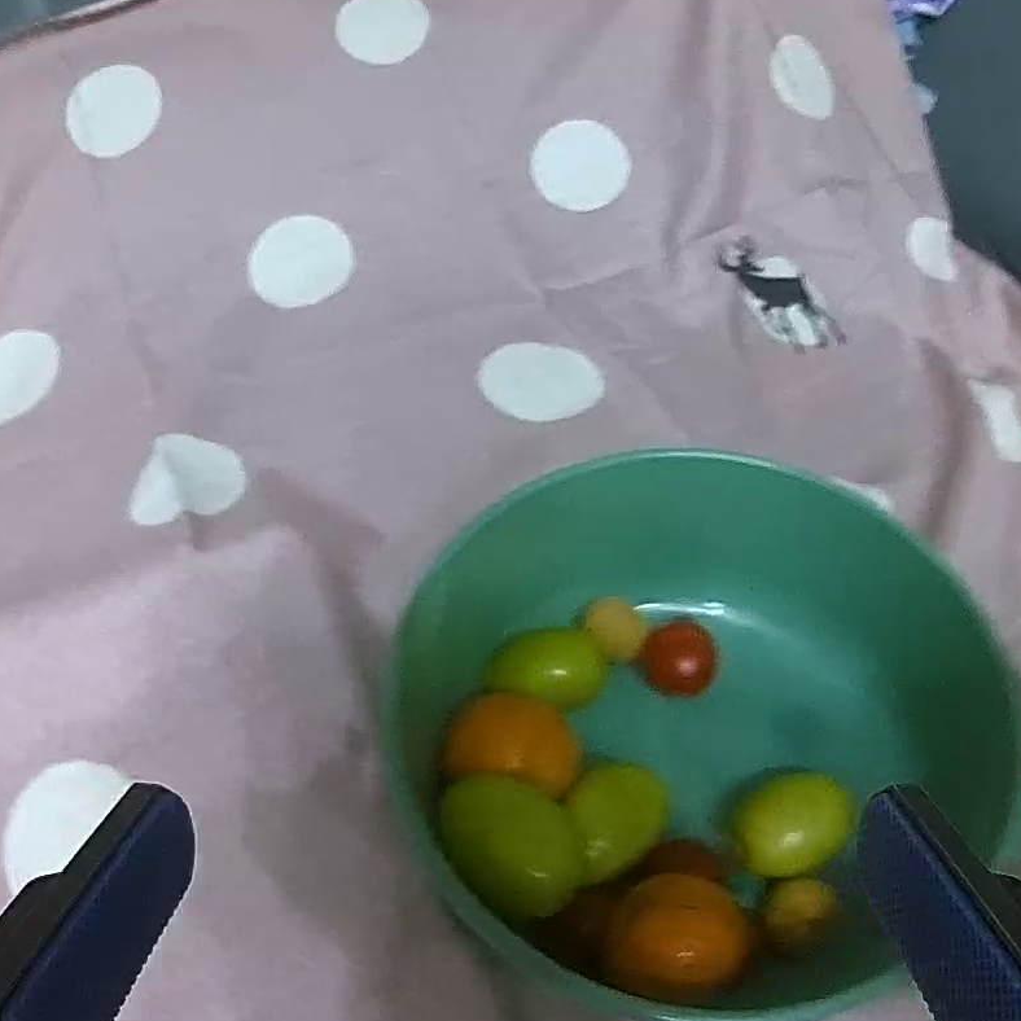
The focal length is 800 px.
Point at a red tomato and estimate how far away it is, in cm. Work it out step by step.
Location: (679, 658)
Opposite edges: (662, 693), (696, 624)
Apparent size = sqrt((696 - 662)^2 + (693 - 624)^2) = 77 px
True size: about 3.0 cm
Depth = focal length * true size / apparent size = 800 * 3.0 / 77 = 31.2 cm
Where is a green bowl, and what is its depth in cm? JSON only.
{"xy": [860, 684], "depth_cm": 30.6}
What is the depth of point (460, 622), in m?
0.277
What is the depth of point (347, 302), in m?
0.473
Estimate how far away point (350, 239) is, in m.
0.489
